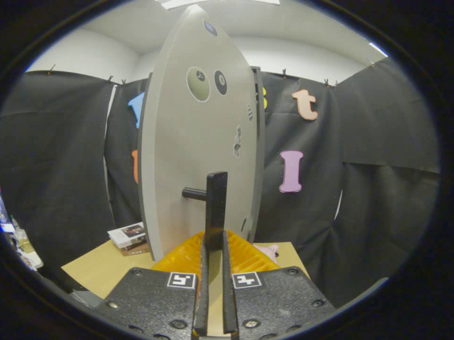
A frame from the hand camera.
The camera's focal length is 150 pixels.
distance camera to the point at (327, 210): 908 mm
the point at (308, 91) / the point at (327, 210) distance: 1025 mm
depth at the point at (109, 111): 925 mm
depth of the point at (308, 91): 872 mm
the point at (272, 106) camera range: 915 mm
